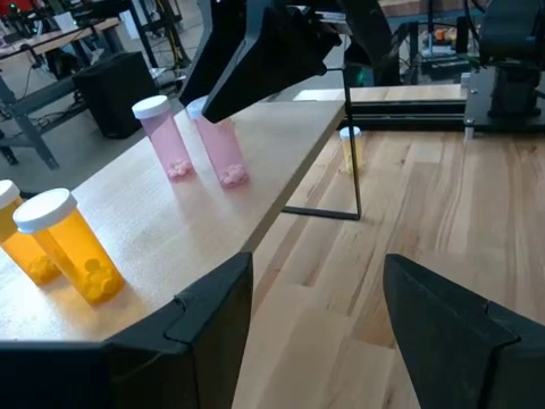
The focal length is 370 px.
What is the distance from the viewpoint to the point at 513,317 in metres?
0.066

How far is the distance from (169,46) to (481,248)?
4.380m

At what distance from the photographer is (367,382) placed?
0.915 ft

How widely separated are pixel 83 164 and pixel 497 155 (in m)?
3.003

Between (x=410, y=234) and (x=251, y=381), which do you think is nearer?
(x=251, y=381)

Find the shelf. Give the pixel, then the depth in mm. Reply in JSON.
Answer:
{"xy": [200, 205], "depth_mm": 260}

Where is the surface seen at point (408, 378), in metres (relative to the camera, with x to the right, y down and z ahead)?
(0.104, 0.133, 0.273)

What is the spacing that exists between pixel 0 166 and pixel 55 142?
18.47 inches

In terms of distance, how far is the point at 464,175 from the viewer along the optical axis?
0.451m

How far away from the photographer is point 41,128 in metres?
3.062

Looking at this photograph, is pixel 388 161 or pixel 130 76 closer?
pixel 388 161

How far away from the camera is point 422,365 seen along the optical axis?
0.267 ft

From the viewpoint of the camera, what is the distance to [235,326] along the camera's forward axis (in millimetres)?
82

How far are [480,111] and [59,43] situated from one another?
341.6 centimetres

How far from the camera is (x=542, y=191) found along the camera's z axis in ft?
1.298

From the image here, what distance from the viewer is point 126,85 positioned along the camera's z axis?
298.3 cm

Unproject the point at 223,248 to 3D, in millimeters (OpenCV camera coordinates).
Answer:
(-29, 26, 218)

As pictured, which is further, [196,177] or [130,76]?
[130,76]
